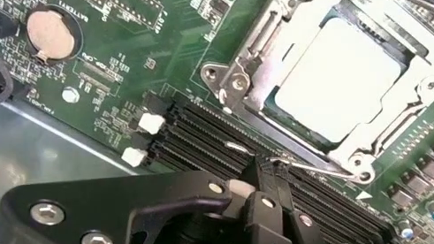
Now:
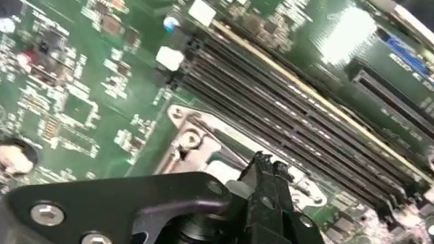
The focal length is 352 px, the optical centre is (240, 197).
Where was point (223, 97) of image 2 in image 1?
out of view
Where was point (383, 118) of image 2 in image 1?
out of view
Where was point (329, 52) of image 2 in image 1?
out of view
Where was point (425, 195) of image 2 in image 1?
out of view
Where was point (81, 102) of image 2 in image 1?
out of view
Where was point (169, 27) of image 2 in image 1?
out of view
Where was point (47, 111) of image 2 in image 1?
out of view
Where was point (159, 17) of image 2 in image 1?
out of view
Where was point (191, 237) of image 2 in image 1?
moved
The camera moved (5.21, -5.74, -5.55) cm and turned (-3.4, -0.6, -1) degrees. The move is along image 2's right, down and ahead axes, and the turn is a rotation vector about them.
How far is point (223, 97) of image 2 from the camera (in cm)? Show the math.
Same point in image 1: out of view, so can't triangulate
Depth ≈ 17.2 cm
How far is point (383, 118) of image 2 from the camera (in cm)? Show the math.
Same point in image 1: out of view, so can't triangulate
Depth ≈ 17.3 cm
